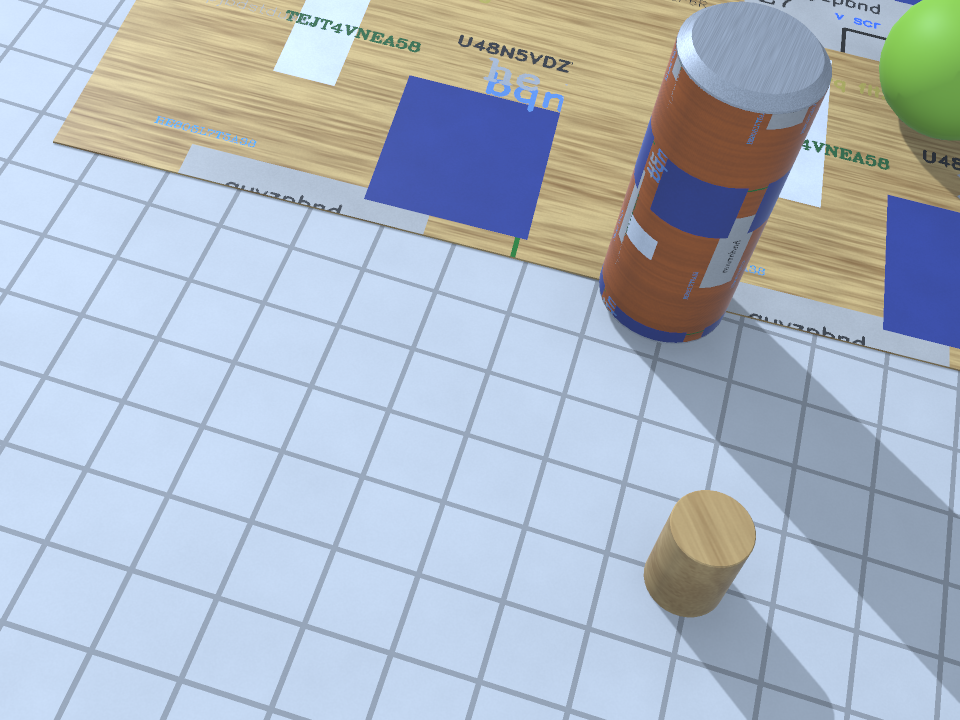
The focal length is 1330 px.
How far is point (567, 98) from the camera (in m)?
0.610
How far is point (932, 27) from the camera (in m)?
0.586
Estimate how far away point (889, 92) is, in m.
0.609
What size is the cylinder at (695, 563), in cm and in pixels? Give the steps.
Real size ≈ 4.7 cm
Endpoints: (671, 612), (729, 496)
Size in pixels = √((729 − 671)² + (612 − 496)²) = 130 px
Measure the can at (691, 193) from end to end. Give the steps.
Real size ≈ 13.7 cm
Endpoints: (629, 330), (776, 9)
Size in pixels = √((776 − 629)² + (330 − 9)²) = 353 px
